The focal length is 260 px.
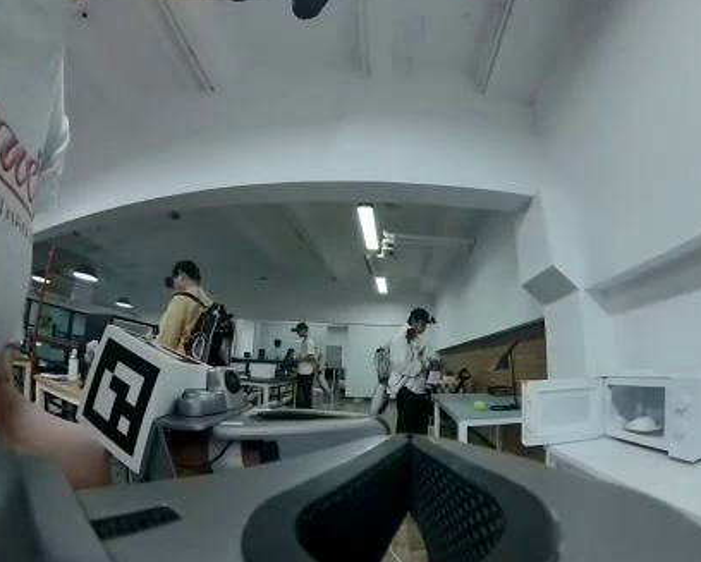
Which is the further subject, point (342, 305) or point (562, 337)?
point (342, 305)

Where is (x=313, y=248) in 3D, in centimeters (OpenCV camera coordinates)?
(-76.0, -66.7, 543.4)

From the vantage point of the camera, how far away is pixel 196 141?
6.810 feet

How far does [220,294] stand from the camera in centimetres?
647.0

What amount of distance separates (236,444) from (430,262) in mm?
5097

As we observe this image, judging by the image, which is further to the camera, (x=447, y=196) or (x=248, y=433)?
(x=447, y=196)

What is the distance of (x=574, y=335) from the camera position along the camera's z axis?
1.079m

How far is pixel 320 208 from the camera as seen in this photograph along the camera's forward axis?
13.684 feet

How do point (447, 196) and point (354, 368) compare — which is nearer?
point (447, 196)

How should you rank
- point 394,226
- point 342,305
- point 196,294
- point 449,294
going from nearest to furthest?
point 196,294
point 394,226
point 449,294
point 342,305

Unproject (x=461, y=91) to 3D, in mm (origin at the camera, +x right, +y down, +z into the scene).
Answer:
(816, -1594, 1783)

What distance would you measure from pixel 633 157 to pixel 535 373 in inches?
75.90

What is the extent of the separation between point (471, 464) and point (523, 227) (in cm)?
193.5

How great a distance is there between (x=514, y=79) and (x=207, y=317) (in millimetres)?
3038

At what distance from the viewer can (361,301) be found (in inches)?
231.04

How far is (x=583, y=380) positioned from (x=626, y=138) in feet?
3.825

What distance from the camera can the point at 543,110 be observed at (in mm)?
1466

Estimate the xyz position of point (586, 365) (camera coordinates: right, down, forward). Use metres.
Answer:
(1.209, 0.423, 0.939)

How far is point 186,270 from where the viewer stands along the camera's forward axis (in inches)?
85.49

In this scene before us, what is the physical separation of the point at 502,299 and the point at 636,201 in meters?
1.874

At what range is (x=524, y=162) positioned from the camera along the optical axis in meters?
1.498

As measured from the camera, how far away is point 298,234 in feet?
16.472

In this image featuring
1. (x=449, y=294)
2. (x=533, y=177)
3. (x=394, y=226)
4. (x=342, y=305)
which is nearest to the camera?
(x=533, y=177)
